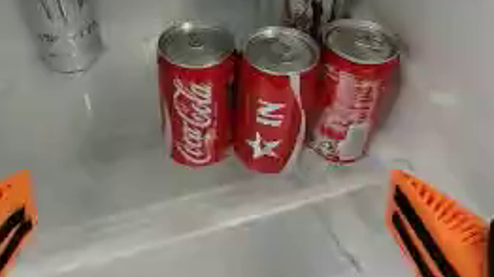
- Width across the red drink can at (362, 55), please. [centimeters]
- Roughly 5.6 centimeters
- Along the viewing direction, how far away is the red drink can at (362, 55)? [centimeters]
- Roughly 30.7 centimeters
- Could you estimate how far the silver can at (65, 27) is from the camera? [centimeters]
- Roughly 42.0 centimeters
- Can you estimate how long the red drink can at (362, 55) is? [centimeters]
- Roughly 10.9 centimeters
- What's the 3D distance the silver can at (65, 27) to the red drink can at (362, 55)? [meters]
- Roughly 0.267 meters
